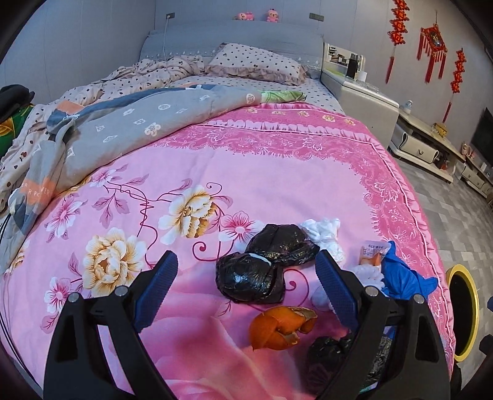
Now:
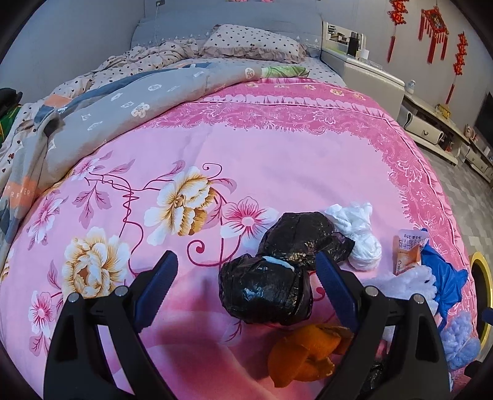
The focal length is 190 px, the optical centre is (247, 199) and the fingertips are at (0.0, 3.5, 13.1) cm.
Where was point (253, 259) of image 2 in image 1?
[241, 254]
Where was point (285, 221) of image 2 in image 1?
[266, 230]
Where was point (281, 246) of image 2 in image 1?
[262, 246]
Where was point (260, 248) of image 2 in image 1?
[247, 248]
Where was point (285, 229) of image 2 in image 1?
[266, 235]
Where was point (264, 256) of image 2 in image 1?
[249, 253]
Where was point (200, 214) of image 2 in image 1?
[204, 222]
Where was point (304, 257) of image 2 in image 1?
[278, 256]
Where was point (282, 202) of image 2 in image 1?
[268, 216]
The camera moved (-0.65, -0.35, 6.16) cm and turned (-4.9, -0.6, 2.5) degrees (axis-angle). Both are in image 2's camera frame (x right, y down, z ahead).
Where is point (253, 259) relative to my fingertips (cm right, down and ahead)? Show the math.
In image 1: (241, 254)
Lens distortion: small
Corrected for the turn = (241, 254) rotated by (4.9, 0.6, -2.5) degrees = (245, 237)
Parallax in y = 237 - 259 = -22 px
Pixels from centre = 237 - 199 = 38 px
Depth = (focal length * move down - pixels from centre * move ahead) / parallax = (190 * (-0.35) - 38 * 6.16) / (-22) = (-66.5 - 234.08) / (-22) = -300.58 / (-22) = 13.7 cm
Right of the camera = (x - centre x) * depth / focal length = (253 - 247) * 13.7 / 190 = 0.4 cm
Down from the camera = (y - centre y) * depth / focal length = (259 - 199) * 13.7 / 190 = 4.3 cm
From the fingertips = (right, down, depth) - fingertips = (0.4, 4.3, 13.7) - (0.0, 3.5, 13.1) = (0.4, 0.8, 0.6) cm
Between the fingers? maybe
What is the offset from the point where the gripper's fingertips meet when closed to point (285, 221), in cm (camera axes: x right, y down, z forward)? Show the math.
In image 1: (266, 230)
Lens distortion: small
Corrected for the turn = (266, 230) rotated by (4.9, 0.6, -2.5) degrees = (269, 213)
Parallax in x = 269 - 285 = -16 px
Pixels from centre = 269 - 247 = 22 px
Depth = (focal length * move right - pixels from centre * move ahead) / parallax = (190 * (-0.65) - 22 * 6.16) / (-16) = (-123.5 - 135.52) / (-16) = -259.02 / (-16) = 16.2 cm
Right of the camera = (x - centre x) * depth / focal length = (285 - 247) * 16.2 / 190 = 3.2 cm
Down from the camera = (y - centre y) * depth / focal length = (221 - 199) * 16.2 / 190 = 1.9 cm
From the fingertips = (right, down, depth) - fingertips = (3.2, 1.9, 16.2) - (0.0, 3.5, 13.1) = (3.2, -1.6, 3.1) cm
Between the fingers? no
